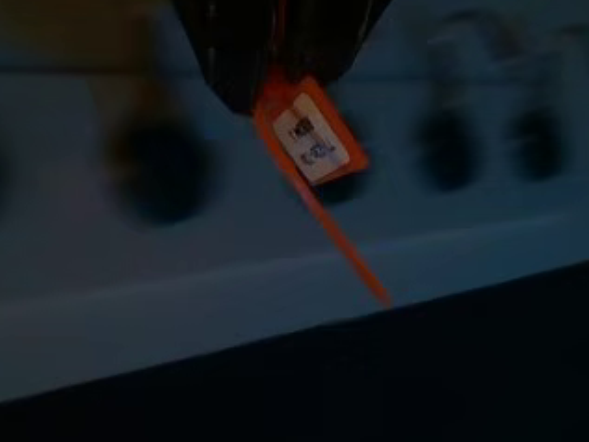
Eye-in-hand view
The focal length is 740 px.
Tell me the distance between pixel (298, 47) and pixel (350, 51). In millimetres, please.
about 6 millimetres

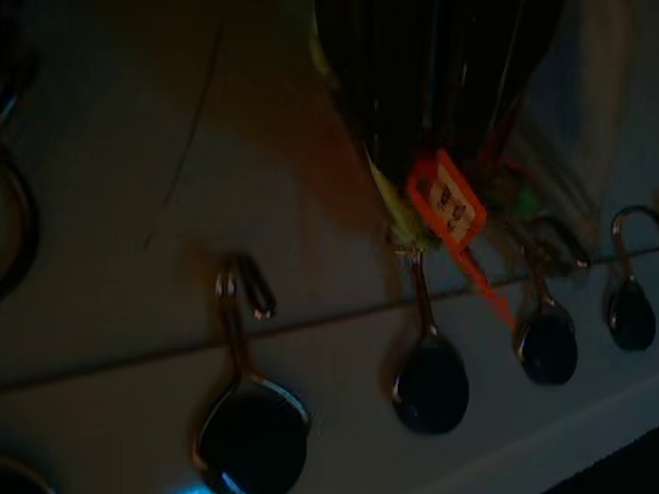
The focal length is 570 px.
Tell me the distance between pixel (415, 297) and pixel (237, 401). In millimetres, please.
about 47 millimetres

